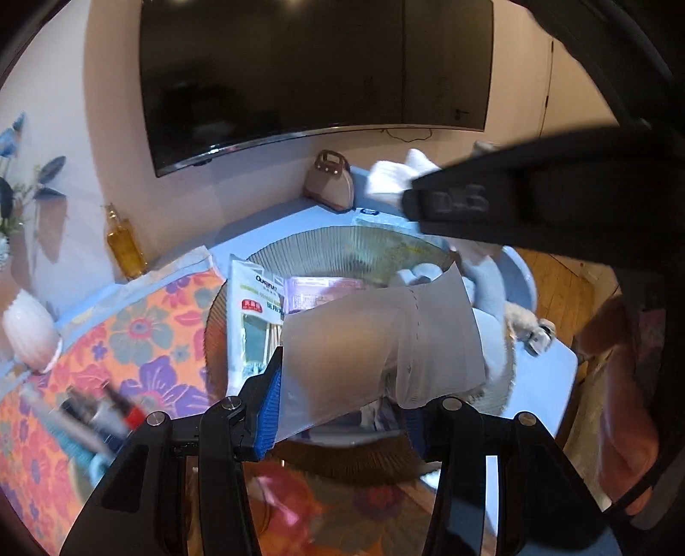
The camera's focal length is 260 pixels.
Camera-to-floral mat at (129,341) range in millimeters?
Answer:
Approx. 247 millimetres.
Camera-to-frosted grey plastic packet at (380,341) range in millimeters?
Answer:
Approx. 102 millimetres.
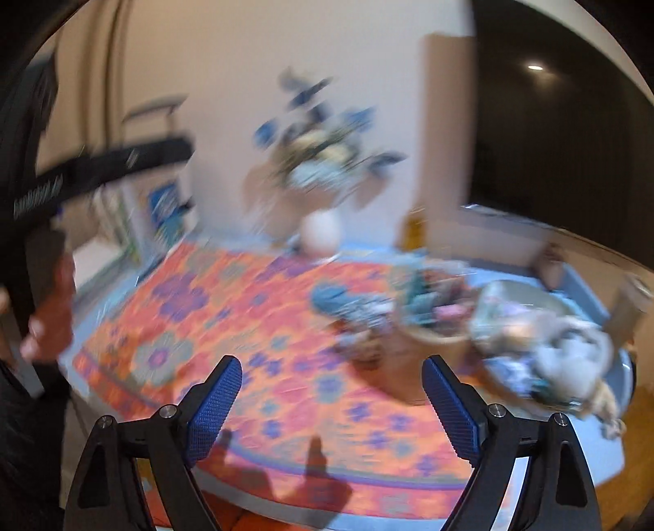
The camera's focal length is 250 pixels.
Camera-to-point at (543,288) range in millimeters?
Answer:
Approx. 482 millimetres.
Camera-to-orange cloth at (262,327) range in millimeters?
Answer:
Approx. 403 millimetres.
